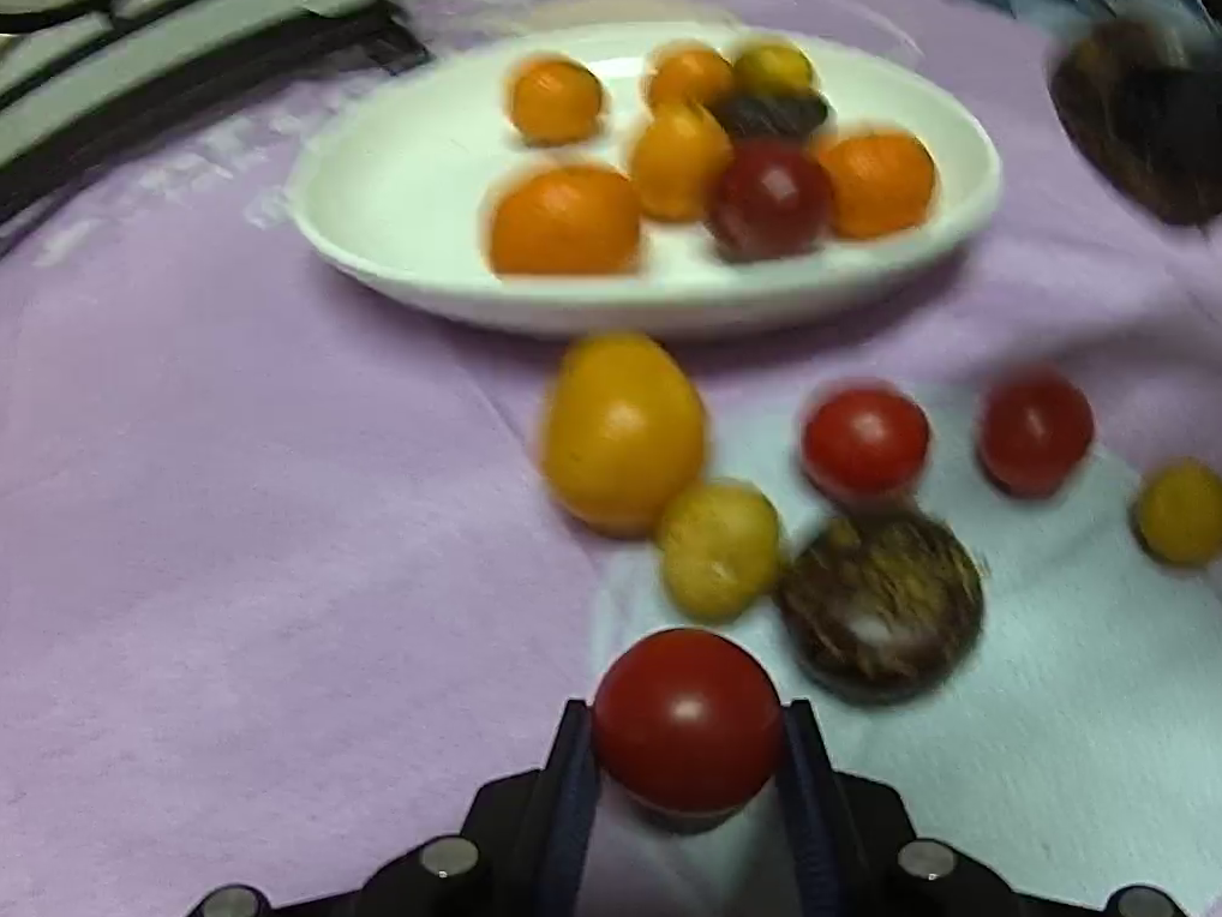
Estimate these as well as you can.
Input: How much is the width of the red tomato at pixel (688, 719)? In mm, please.
Output: 30
Input: Estimate depth: the white plate at pixel (397, 167). In mm, please.
Output: 256
